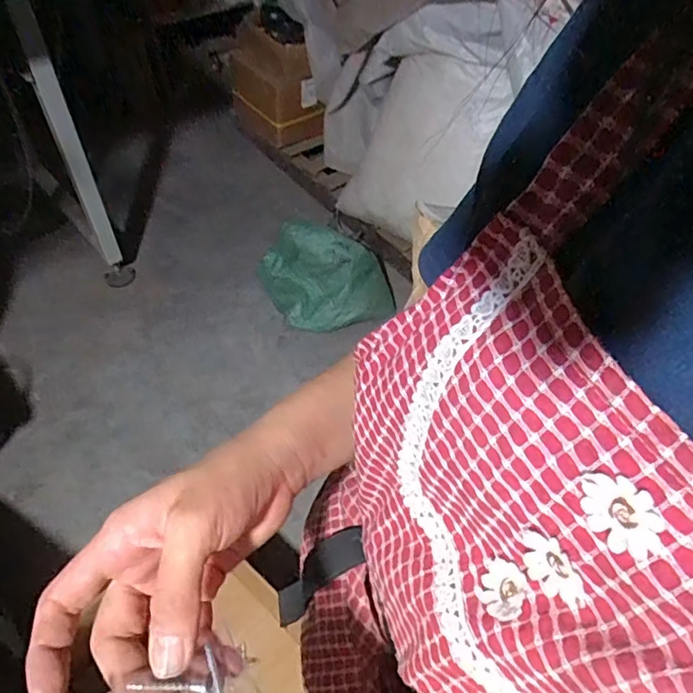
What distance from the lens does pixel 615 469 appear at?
0.177 m

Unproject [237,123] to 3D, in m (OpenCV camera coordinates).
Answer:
(-0.408, -0.833, 2.016)

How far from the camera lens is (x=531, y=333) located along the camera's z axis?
20.5 centimetres

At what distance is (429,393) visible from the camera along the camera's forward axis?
249 mm

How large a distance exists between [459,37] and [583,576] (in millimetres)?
1290

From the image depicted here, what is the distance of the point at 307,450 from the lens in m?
0.322

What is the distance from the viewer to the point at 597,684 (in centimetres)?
18.3

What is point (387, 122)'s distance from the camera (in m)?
1.364

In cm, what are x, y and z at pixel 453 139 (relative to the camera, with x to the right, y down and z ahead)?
(26.5, -50.9, 133.0)

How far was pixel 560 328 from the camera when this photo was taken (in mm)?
192

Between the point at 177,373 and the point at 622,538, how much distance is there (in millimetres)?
1611

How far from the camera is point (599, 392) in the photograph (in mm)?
180

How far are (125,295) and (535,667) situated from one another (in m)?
1.980

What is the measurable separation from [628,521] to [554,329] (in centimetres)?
6.8

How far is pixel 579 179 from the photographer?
8.24 inches

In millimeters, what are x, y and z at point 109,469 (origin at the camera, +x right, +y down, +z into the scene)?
(-615, 318, 1399)

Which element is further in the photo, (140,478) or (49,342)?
(49,342)

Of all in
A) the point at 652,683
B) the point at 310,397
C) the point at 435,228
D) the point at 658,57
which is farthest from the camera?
the point at 435,228

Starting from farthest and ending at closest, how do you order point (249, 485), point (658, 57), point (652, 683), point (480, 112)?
1. point (480, 112)
2. point (249, 485)
3. point (658, 57)
4. point (652, 683)

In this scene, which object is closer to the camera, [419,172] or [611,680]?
[611,680]

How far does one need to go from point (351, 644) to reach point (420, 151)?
3.985 feet

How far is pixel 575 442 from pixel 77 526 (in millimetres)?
1470
